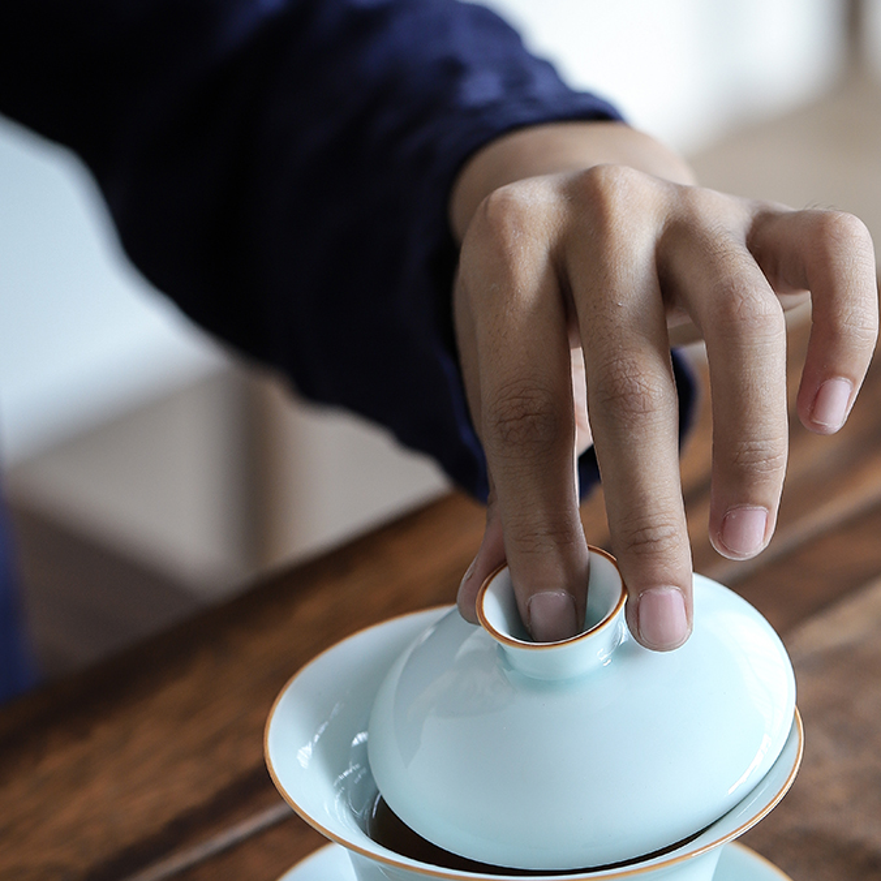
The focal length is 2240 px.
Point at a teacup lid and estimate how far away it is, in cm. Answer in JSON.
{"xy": [580, 730], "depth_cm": 39.7}
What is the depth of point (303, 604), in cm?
60.7
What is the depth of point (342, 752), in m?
0.431
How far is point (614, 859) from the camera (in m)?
0.399
